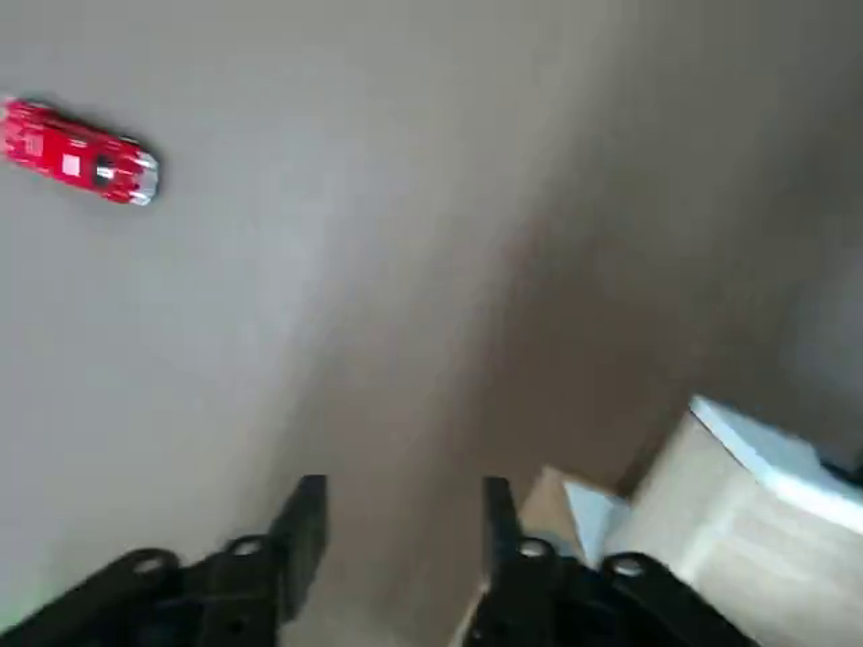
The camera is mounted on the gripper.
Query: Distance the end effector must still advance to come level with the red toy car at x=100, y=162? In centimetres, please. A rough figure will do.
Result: 22
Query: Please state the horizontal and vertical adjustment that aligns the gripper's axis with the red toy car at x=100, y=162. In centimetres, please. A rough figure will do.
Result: 23 to the left; 14 up
